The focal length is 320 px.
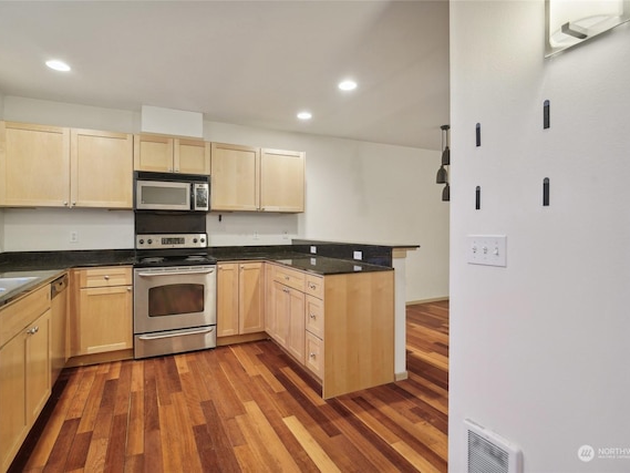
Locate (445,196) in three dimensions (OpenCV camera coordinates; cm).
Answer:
(149, -46, 368)

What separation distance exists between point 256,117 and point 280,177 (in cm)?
75

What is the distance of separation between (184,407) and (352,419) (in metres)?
1.16

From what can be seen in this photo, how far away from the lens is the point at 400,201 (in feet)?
17.1

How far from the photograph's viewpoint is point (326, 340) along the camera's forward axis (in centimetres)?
234

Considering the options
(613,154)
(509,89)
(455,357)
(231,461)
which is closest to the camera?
(613,154)

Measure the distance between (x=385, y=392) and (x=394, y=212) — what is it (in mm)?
3234

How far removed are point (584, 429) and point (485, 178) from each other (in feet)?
2.88

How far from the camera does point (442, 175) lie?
3574mm

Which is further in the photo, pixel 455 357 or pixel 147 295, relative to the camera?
pixel 147 295

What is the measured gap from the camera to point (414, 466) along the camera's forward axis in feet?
5.51

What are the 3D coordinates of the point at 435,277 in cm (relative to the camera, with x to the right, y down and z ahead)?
(204, 69, 545)

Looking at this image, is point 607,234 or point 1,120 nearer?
point 607,234

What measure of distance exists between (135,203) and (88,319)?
46.6 inches

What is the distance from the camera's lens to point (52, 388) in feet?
7.68

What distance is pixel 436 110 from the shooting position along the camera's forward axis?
3.57m

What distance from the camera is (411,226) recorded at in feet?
17.5

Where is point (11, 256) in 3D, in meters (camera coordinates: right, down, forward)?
(-2.96, 0.19, 3.01)

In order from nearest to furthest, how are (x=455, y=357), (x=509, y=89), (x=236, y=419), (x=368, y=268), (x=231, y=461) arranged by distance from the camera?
(x=509, y=89) < (x=455, y=357) < (x=231, y=461) < (x=236, y=419) < (x=368, y=268)

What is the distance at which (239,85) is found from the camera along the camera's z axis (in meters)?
2.89

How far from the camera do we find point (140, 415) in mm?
2083

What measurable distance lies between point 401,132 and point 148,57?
3203 millimetres

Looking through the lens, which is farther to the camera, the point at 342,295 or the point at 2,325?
the point at 342,295
